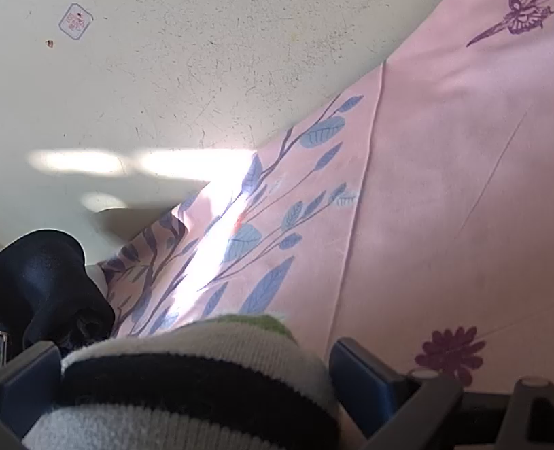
How far away does the point at <357, 331> sit from the point where this was shot (metres)? Reply in plain English.

The depth of the point at <357, 331> is 0.19 m.

How far away does the point at <328, 54> sit from the point where this was shot (metres)? Reply in plain English.

The depth of the point at <328, 54> is 0.39 m.

How far away does the point at <310, 246> sit from the point where this was shot (metres)? Reply in plain English.

The depth of the point at <310, 246> is 0.27 m.

